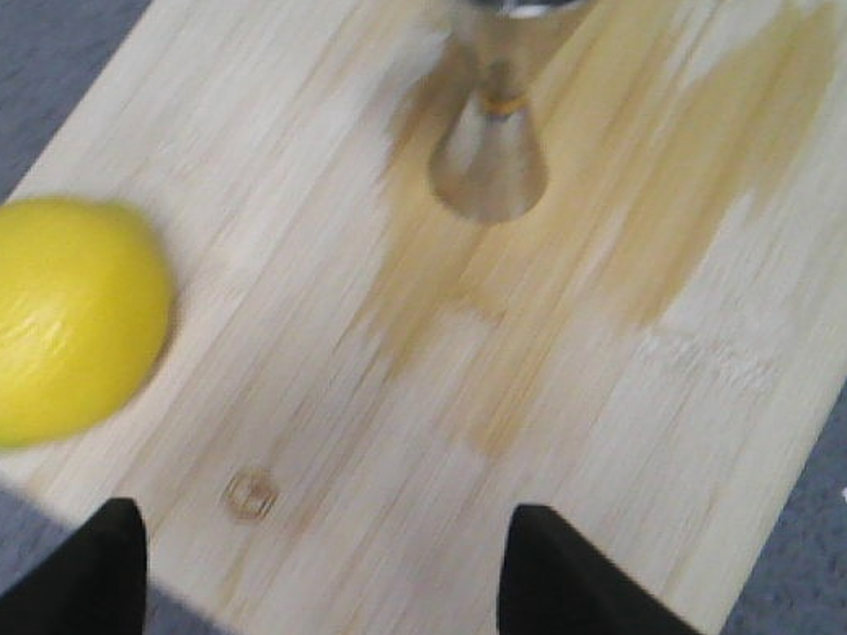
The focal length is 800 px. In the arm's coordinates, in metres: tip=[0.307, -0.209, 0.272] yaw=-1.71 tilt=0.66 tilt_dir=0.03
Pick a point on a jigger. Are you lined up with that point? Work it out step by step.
Jigger: pixel (514, 18)
Where the gripper would land if it went straight down: (370, 567)
Gap right in the picture ~ 0.034 m
Gap up in the picture ~ 0.111 m
Picture right, in the arm's axes = (cos(yaw), sin(yaw)) = (cos(-1.71), sin(-1.71)) = (-0.139, -0.990)
Picture up, in the arm's axes = (-sin(yaw), cos(yaw)) = (0.990, -0.139)
Move = gap right * picture right + gap up * picture up = 0.034 * (-0.139, -0.990) + 0.111 * (0.990, -0.139) = (0.105, -0.049) m
Goal = tip + move = (0.307, -0.209) + (0.105, -0.049) = (0.412, -0.258) m
Distance to move = sqrt(0.105**2 + (-0.049)**2) = 0.116 m
Lined up (within 0.02 m)? 0.116 >= 0.02, so no
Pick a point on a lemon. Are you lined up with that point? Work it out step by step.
Lemon: pixel (46, 309)
Where the gripper would land if it went straight down: (370, 567)
Gap right in the picture ~ -0.086 m
Gap up in the picture ~ 0.064 m
Picture right, in the arm's axes = (cos(yaw), sin(yaw)) = (cos(-1.71), sin(-1.71)) = (-0.139, -0.990)
Picture up, in the arm's axes = (-sin(yaw), cos(yaw)) = (0.990, -0.139)
Move = gap right * picture right + gap up * picture up = -0.086 * (-0.139, -0.990) + 0.064 * (0.990, -0.139) = (0.075, 0.076) m
Goal = tip + move = (0.307, -0.209) + (0.075, 0.076) = (0.382, -0.133) m
Distance to move = sqrt(0.075**2 + 0.076**2) = 0.107 m
Lined up (within 0.02 m)? 0.107 >= 0.02, so no
